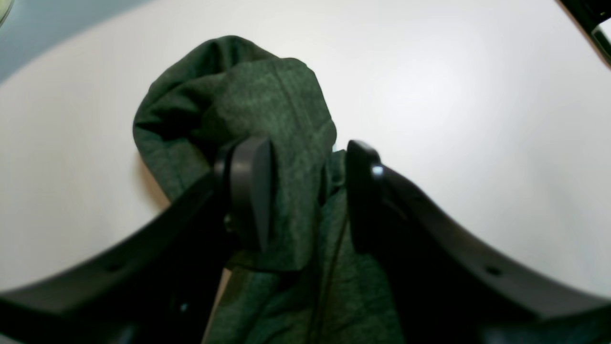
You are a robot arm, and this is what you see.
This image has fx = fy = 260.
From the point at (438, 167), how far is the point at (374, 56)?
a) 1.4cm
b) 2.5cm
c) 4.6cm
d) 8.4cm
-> d
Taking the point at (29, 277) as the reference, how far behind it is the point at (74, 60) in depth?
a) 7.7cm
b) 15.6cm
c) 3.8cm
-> c
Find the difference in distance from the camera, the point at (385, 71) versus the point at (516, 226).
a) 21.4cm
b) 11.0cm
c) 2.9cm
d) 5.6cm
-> c
